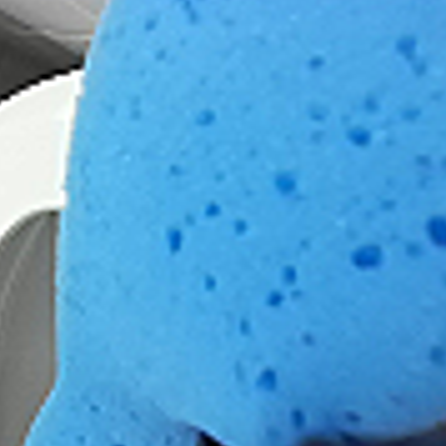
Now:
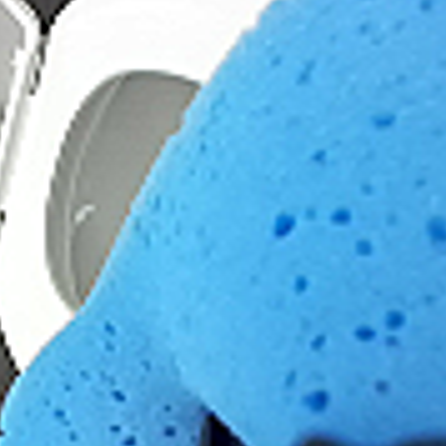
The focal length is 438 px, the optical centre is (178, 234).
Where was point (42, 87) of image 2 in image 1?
out of view
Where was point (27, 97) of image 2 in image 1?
out of view
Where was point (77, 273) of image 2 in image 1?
out of view
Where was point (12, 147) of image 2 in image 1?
out of view
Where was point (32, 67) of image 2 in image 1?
out of view
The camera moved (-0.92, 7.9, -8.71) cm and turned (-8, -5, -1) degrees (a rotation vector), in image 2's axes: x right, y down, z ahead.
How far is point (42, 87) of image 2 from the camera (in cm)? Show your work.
Same point in image 1: out of view, so can't triangulate
Estimated depth ≈ 44.6 cm
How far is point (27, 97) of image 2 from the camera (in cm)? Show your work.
Same point in image 1: out of view, so can't triangulate
Estimated depth ≈ 45.6 cm
